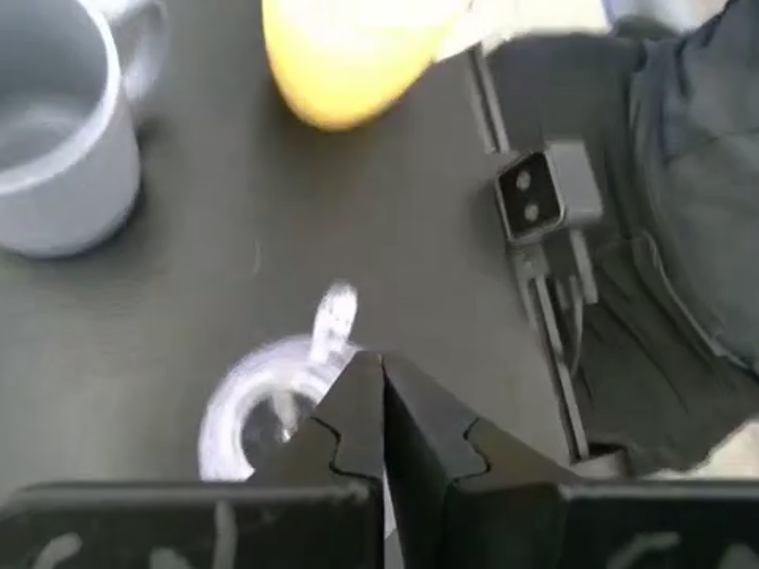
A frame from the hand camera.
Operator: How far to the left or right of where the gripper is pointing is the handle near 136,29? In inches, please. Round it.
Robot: Left 5in.
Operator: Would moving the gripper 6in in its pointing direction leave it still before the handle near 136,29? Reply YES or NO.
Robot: YES.
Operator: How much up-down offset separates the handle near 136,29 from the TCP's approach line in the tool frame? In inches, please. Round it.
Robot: Up 4in.
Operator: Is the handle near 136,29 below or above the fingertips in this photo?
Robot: Above.
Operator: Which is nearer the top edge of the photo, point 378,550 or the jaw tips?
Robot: The jaw tips.
